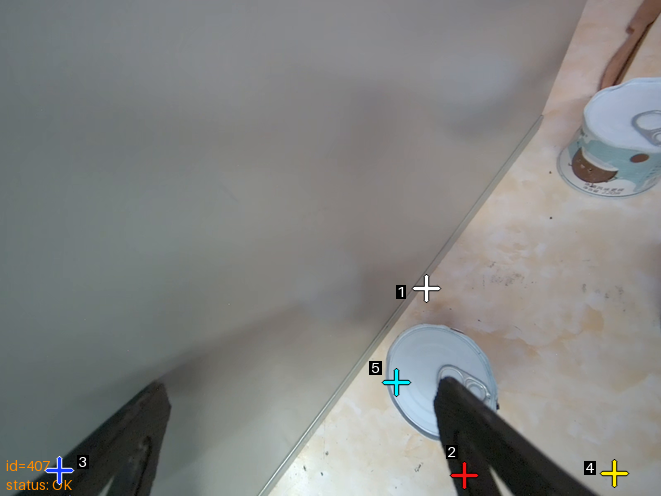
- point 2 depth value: 9 centimeters
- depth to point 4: 23 centimeters
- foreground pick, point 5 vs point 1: Point 5
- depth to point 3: 6 centimeters
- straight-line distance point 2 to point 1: 23 centimeters
